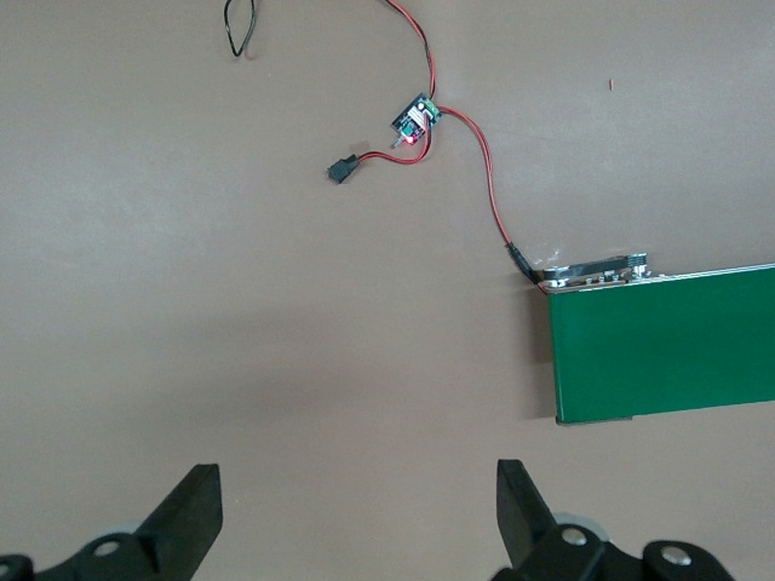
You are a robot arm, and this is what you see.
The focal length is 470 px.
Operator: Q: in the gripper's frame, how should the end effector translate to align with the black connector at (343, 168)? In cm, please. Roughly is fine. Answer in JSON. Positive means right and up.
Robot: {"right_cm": -5, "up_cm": 18}
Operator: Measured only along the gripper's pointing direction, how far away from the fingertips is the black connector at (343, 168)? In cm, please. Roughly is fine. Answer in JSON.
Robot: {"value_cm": 40}
